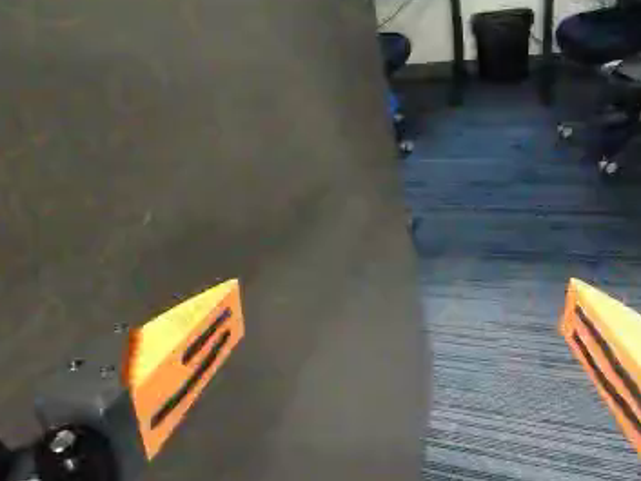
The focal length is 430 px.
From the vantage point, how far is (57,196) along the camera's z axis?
0.670ft

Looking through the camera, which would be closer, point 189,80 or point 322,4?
point 189,80

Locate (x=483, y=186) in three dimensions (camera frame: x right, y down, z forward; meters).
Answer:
(0.697, -0.231, 1.766)

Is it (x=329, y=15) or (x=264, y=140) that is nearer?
(x=264, y=140)

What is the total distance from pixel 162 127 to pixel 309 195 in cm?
20.0

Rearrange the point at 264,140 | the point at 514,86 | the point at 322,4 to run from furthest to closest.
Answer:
the point at 514,86 > the point at 322,4 > the point at 264,140

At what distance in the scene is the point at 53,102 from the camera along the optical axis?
0.20 meters

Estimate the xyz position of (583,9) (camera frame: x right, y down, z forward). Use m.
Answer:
(1.582, -1.395, 2.282)

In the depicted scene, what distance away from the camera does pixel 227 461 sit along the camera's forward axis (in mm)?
326

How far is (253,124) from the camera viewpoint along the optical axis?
1.127 ft

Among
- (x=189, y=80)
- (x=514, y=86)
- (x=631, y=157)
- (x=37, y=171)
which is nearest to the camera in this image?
(x=37, y=171)

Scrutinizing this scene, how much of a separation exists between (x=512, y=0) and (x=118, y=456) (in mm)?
3045

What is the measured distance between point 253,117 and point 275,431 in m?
0.26

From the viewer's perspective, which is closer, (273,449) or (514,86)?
(273,449)

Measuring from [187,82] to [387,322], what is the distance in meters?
0.56

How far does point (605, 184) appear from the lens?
5.130ft

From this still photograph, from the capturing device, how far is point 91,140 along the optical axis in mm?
217

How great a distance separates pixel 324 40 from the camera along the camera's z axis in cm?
47.2

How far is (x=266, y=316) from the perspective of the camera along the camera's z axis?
36.8cm

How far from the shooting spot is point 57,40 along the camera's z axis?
19.8cm

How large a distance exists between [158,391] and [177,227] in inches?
5.58

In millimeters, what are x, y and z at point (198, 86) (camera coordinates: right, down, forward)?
(-76, -99, 282)
